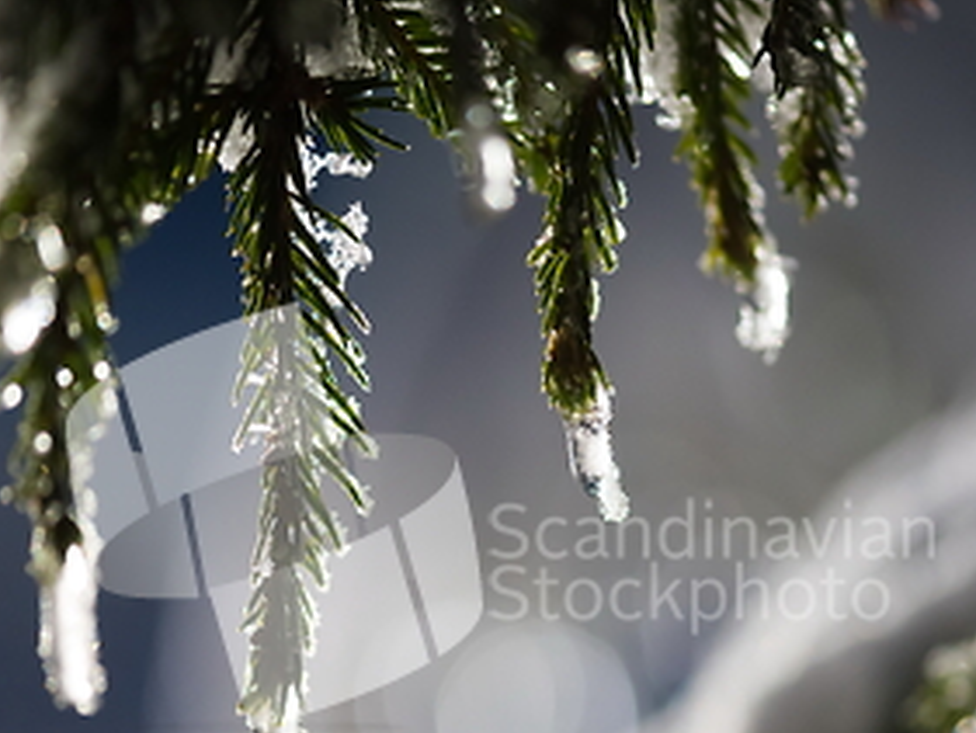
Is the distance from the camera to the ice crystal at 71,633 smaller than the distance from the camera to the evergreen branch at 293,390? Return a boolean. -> True
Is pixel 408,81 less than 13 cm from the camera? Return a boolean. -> False
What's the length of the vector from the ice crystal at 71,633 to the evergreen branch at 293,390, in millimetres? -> Roughly 55 mm.
